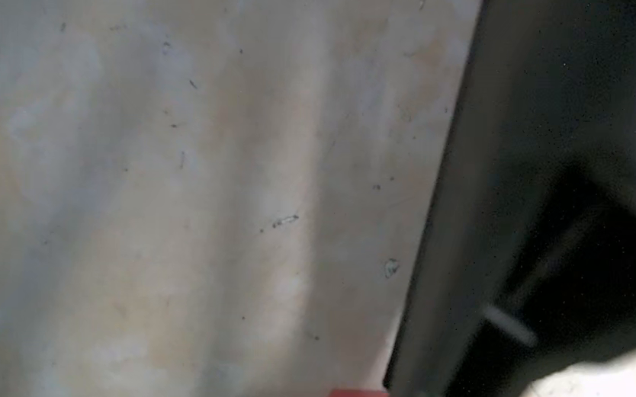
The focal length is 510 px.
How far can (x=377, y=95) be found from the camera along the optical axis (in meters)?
0.141

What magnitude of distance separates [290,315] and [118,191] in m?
0.057

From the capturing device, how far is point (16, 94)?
6.28 inches

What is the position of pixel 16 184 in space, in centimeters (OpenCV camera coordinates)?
(-8.1, -0.2, 15.5)

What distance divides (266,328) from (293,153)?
1.75 inches

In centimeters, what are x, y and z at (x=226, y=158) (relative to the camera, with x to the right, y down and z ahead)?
(-2.4, -0.9, 14.6)

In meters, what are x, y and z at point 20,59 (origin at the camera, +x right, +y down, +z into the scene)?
(-0.081, -0.035, 0.161)

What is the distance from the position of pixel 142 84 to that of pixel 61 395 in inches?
3.23

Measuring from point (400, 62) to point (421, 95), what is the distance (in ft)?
0.033

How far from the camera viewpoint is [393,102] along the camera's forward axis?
0.140 m

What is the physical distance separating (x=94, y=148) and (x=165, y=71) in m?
0.028

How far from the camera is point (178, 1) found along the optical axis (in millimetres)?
155

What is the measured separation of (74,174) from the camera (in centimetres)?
15.3

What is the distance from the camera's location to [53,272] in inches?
5.89

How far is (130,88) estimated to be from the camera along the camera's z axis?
154 mm

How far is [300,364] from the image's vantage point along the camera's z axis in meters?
0.134

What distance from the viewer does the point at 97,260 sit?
148mm

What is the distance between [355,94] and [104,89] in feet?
0.228
